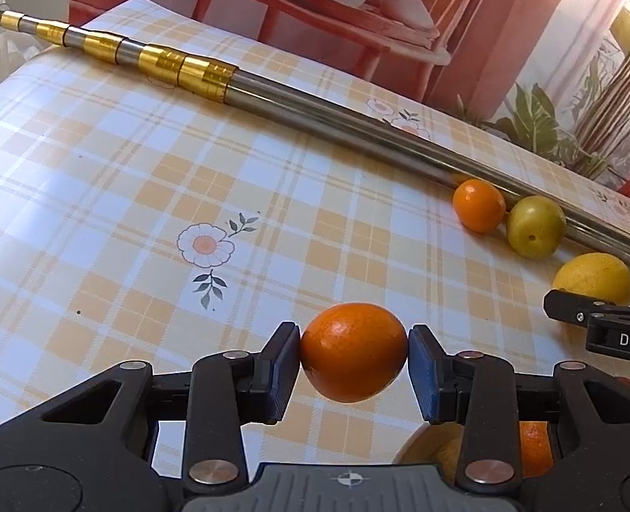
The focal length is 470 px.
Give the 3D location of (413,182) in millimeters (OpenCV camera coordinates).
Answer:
(75, -56, 349)

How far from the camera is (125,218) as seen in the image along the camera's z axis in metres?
0.25

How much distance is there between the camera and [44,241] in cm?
21.9

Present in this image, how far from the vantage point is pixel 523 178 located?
415 mm

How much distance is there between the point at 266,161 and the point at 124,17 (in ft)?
0.84

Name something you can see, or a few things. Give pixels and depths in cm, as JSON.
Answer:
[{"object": "orange", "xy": [355, 352], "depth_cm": 13.1}, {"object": "counter", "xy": [78, 206], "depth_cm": 24.0}]

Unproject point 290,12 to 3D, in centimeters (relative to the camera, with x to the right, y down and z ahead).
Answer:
(-4.6, -39.6, 69.2)

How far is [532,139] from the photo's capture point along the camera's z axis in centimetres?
73.2

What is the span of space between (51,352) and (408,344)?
15.6 centimetres

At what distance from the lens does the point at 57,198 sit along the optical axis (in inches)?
9.43

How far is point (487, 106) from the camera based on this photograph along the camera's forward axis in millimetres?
725

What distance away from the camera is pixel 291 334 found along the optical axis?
13.3 cm

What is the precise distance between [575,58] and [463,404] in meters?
0.73

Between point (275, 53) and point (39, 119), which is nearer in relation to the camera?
point (39, 119)

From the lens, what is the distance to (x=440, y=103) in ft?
2.44

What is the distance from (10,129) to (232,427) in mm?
288

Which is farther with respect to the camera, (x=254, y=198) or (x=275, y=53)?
(x=275, y=53)

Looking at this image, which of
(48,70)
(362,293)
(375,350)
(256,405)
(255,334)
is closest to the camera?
(256,405)
